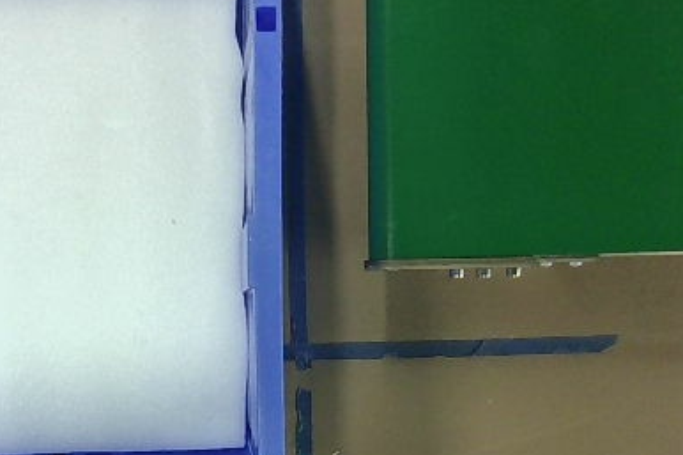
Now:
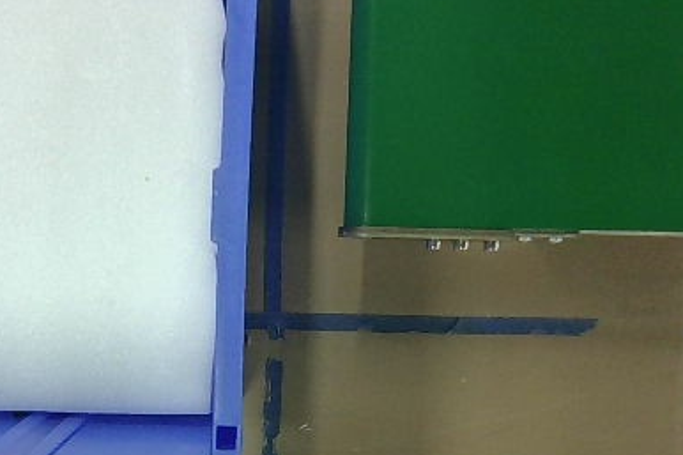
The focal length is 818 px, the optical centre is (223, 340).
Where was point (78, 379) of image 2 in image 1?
[115, 419]
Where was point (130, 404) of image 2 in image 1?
[166, 441]
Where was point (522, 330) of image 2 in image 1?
[545, 349]
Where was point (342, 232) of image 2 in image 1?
[367, 266]
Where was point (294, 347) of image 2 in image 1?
[322, 377]
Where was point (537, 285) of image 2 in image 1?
[556, 306]
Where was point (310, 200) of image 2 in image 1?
[331, 233]
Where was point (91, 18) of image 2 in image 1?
[112, 69]
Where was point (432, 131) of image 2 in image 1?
[451, 165]
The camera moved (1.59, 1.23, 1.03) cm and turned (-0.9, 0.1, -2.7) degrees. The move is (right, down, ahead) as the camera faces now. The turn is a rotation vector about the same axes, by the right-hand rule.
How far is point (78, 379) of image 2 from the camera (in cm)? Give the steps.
Match in image 1: (115, 419)
Lens distortion: small
Corrected for the turn = (115, 419) rotated by (0.9, -0.1, 2.7) degrees = (110, 401)
Parallax in x = 110 − 78 = 32 px
Pixels from centre = 110 − 223 = -113 px
Depth = (focal length × move right − pixels from centre × move ahead) / parallax = (818 × 1.59 − (-113) × 1.03) / 32 = (1300.62 − (-116.39)) / 32 = 1417.01 / 32 = 44.3 cm
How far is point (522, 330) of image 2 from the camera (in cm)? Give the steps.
Match in image 1: (545, 349)
Lens distortion: small
Corrected for the turn = (545, 349) rotated by (0.9, -0.1, 2.7) degrees = (543, 351)
Parallax in x = 543 − 522 = 21 px
Pixels from centre = 543 − 223 = 320 px
Depth = (focal length × move right − pixels from centre × move ahead) / parallax = (818 × 1.59 − 320 × 1.03) / 21 = (1300.62 − 329.6) / 21 = 971.02 / 21 = 46.2 cm
